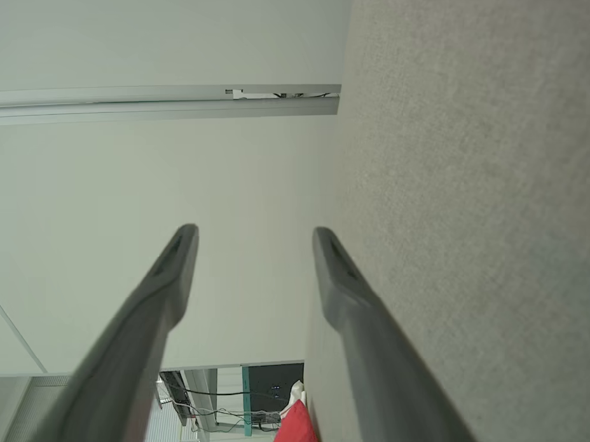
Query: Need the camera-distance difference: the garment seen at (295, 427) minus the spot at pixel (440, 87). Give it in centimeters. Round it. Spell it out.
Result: thirty-four centimetres
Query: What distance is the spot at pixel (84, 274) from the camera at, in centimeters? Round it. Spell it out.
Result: eighty-one centimetres
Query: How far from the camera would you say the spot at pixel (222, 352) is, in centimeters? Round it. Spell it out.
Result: one hundred eight centimetres
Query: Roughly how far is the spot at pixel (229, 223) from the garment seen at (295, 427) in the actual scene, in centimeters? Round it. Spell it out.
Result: forty-eight centimetres
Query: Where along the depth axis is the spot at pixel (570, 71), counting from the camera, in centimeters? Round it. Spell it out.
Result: eleven centimetres
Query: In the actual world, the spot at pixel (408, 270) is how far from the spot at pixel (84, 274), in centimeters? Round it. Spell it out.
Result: ninety centimetres
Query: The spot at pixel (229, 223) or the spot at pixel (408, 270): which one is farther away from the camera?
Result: the spot at pixel (229, 223)
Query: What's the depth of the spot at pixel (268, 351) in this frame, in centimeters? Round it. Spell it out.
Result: one hundred twelve centimetres
